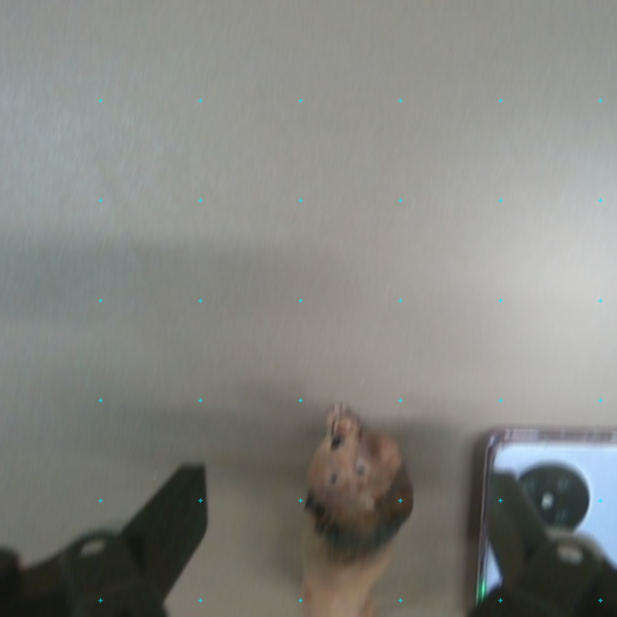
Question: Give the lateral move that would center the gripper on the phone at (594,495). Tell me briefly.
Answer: Estimate: 9.4 centimetres right.

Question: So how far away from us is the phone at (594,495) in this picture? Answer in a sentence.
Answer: That's 19.2 centimetres.

